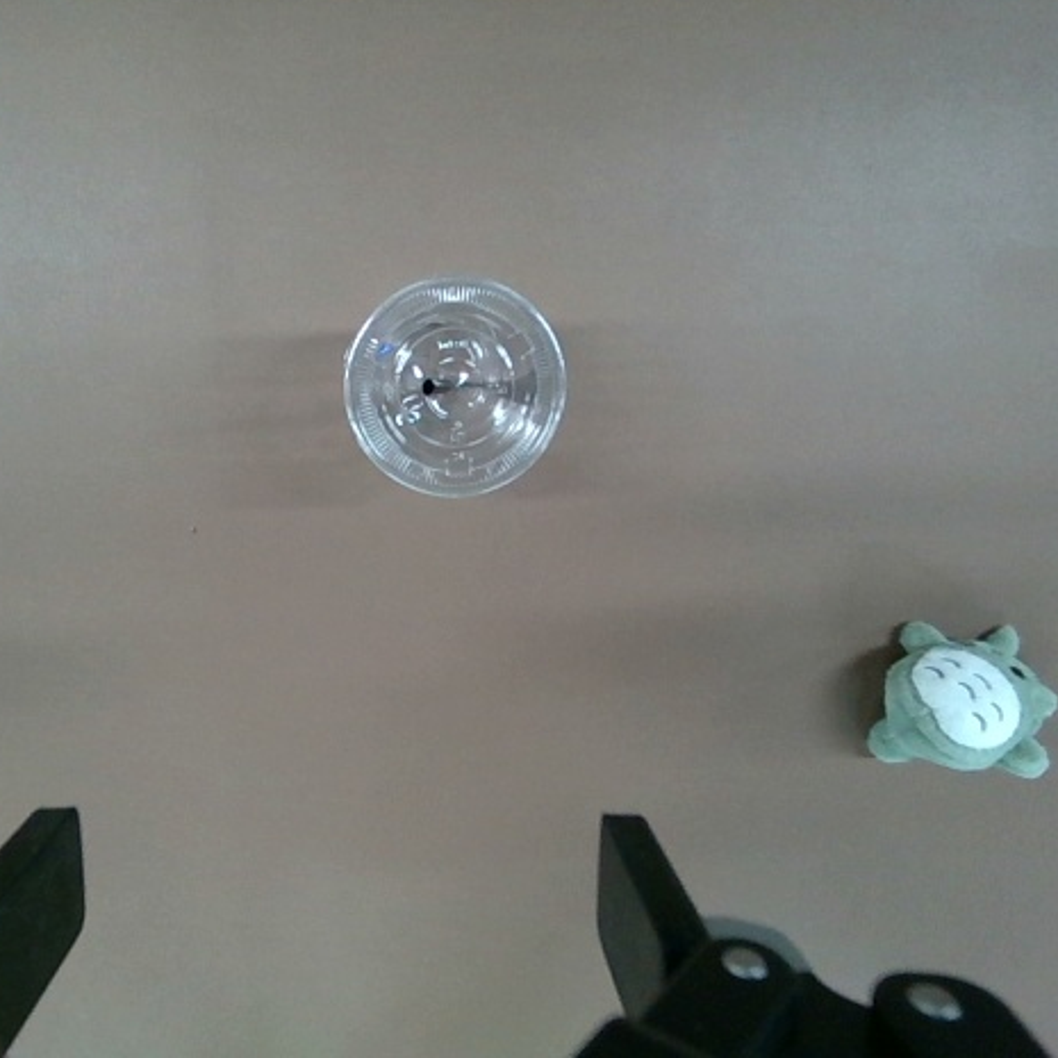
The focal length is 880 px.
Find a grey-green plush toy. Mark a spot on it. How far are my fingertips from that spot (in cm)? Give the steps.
Where the fingertips would meet: pixel (350, 836), depth ≈ 16.4 cm
Grey-green plush toy: pixel (965, 706), depth ≈ 51.2 cm
Ahead = object depth - fingertip depth = 51.2 - 16.4 = 34.8 cm
Right of the fingertips ≈ 33.8 cm
Down from the fingertips ≈ 5.2 cm
Distance = √(ahead² + right² + down²) = √(34.8² + 33.8² + 5.2²) = 48.8 cm
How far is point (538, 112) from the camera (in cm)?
49.9
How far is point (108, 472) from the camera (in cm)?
53.9
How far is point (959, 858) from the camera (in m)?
0.610
